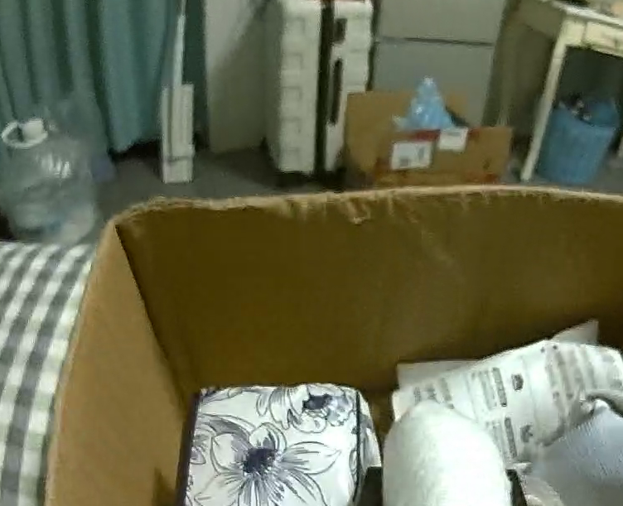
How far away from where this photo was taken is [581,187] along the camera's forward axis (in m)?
1.810

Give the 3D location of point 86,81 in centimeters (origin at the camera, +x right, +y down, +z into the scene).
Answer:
(-88.5, -67.8, 175.7)

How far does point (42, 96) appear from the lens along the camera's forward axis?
1.707 m

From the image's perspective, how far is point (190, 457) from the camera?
0.111m

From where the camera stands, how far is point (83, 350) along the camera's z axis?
0.376 ft

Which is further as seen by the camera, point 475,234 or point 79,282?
point 79,282

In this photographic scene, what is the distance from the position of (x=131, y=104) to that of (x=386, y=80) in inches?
38.50

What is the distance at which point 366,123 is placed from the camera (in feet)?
4.928

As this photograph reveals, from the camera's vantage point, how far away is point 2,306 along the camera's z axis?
253 mm

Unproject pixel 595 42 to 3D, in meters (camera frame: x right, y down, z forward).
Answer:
(0.896, -0.772, 1.456)

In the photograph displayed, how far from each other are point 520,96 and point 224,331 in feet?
6.346

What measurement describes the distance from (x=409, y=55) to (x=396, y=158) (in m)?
0.422

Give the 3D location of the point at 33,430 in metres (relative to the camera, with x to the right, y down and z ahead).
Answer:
(-0.132, 0.070, 0.199)

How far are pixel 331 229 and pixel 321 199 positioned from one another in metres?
0.011

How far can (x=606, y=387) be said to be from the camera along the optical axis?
160 millimetres

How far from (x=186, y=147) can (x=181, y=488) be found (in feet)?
5.901

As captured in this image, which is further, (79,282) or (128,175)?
(128,175)

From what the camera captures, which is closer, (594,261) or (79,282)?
(594,261)

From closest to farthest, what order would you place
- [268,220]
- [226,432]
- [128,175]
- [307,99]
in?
[226,432], [268,220], [307,99], [128,175]

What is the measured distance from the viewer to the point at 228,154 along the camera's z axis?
1953mm

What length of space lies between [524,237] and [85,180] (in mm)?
1405

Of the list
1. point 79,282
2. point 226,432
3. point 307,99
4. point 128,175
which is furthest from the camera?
point 128,175

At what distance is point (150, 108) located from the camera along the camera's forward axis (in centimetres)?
187.2
